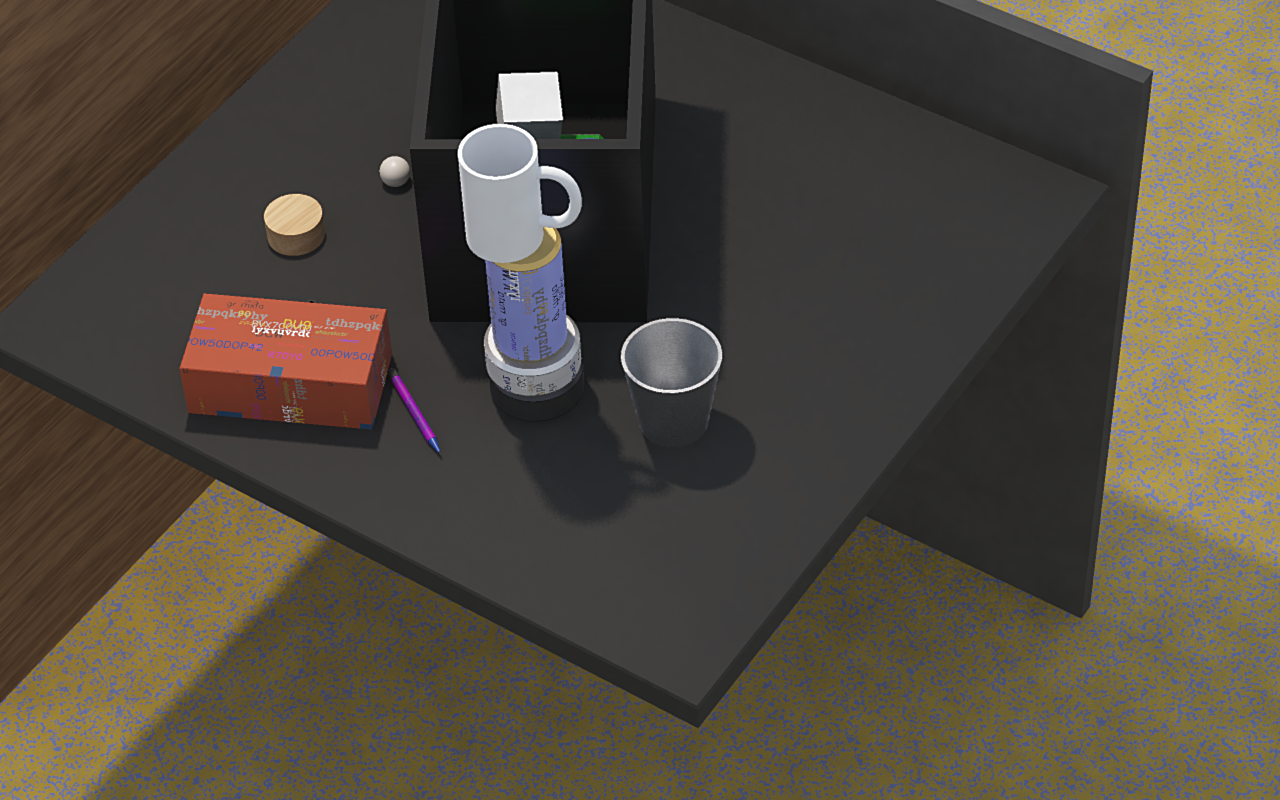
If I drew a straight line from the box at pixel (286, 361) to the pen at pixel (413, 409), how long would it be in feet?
Approximately 0.4 ft.
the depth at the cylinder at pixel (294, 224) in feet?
Approximately 10.0 ft.
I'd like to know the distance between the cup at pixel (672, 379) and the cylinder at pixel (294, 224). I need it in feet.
Approximately 1.3 ft.
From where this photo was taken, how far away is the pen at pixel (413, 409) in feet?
Approximately 9.6 ft.
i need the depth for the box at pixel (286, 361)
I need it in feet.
Approximately 9.5 ft.
